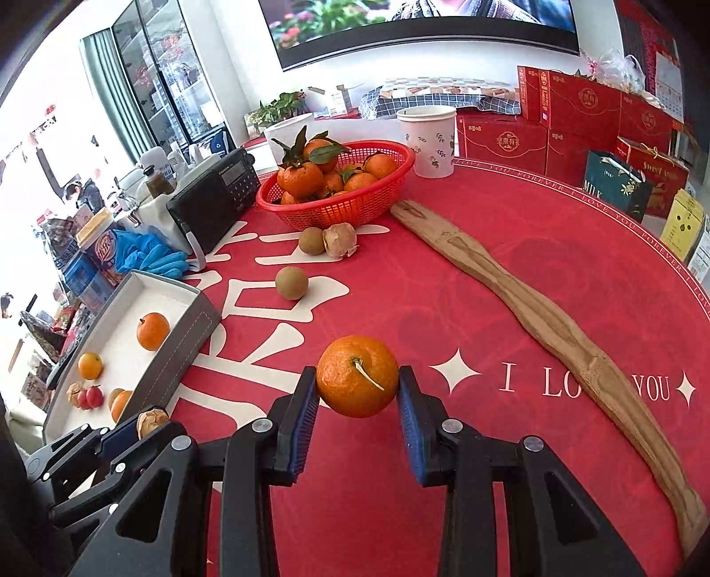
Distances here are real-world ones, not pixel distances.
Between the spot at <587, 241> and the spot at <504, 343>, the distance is 15.0cm.
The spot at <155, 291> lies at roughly 28.2cm from the camera.
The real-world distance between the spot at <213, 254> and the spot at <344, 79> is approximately 170.4cm.
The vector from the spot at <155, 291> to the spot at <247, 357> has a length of 21.0cm.
